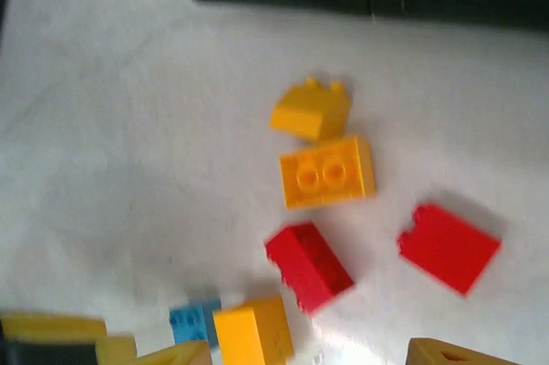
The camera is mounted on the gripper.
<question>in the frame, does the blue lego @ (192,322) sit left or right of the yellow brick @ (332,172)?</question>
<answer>Left</answer>
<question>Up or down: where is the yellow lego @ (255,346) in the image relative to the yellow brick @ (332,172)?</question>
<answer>Down</answer>
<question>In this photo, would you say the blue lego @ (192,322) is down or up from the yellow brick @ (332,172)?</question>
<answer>Down</answer>
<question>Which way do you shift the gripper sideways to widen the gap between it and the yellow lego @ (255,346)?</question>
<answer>Right</answer>
